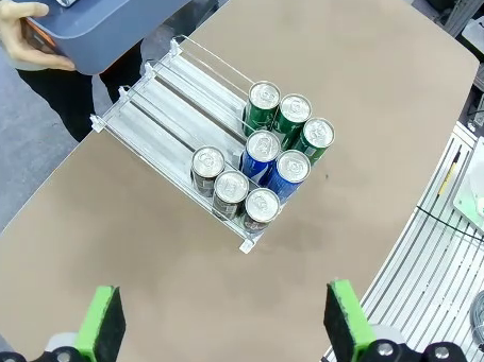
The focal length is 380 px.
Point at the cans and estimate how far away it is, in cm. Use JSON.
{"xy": [261, 164], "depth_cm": 56.5}
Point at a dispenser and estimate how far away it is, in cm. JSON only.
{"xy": [165, 100], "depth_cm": 73.3}
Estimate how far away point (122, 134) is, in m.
0.704
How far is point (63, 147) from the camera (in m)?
1.624
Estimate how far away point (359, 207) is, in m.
0.694
